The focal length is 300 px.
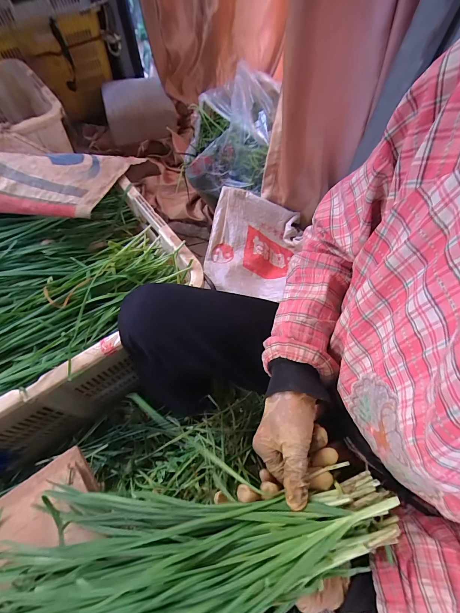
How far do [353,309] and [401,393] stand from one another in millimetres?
82

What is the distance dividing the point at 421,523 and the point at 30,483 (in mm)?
451

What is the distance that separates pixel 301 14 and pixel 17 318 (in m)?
0.68

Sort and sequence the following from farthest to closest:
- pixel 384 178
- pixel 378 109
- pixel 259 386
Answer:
pixel 378 109
pixel 259 386
pixel 384 178

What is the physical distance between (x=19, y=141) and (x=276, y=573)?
1025mm

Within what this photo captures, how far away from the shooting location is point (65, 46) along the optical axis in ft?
3.53

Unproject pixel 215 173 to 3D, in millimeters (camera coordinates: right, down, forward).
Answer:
(-40, -372, 838)

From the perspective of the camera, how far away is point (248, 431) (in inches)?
23.02

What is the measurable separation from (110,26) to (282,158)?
951 millimetres

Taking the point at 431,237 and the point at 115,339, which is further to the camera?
the point at 115,339

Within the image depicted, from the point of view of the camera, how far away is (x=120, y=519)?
31.1 cm

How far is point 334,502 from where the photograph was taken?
0.28 metres

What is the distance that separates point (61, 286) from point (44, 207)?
6.38 inches

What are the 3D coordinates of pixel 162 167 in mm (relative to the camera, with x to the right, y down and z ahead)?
(-268, -552, 1183)

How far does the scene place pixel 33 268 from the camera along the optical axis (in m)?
0.57

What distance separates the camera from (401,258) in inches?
9.05

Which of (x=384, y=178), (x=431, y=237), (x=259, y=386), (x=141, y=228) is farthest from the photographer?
(x=141, y=228)

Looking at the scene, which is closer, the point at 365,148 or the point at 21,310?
the point at 21,310

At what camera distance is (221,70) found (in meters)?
1.17

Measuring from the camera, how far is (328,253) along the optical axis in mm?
372

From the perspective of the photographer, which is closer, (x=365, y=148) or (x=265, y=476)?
(x=265, y=476)

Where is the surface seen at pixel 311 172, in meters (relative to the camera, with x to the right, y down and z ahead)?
(0.199, -0.330, 0.734)

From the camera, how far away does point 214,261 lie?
735mm
